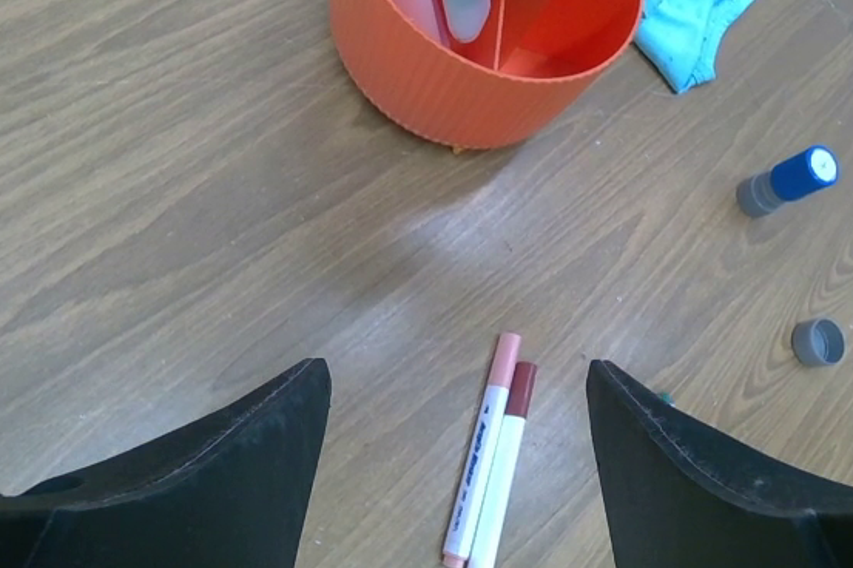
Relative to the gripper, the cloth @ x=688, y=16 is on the right.
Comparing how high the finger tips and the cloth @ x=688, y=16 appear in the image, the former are lower.
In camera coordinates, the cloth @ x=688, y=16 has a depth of 17 inches.
